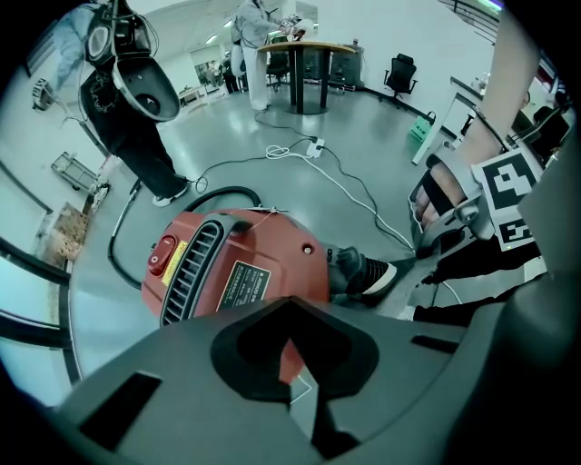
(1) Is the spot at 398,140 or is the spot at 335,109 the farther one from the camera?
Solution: spot at 335,109
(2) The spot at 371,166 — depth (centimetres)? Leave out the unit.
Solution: 79.2
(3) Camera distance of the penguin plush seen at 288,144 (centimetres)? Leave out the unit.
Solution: No penguin plush visible.
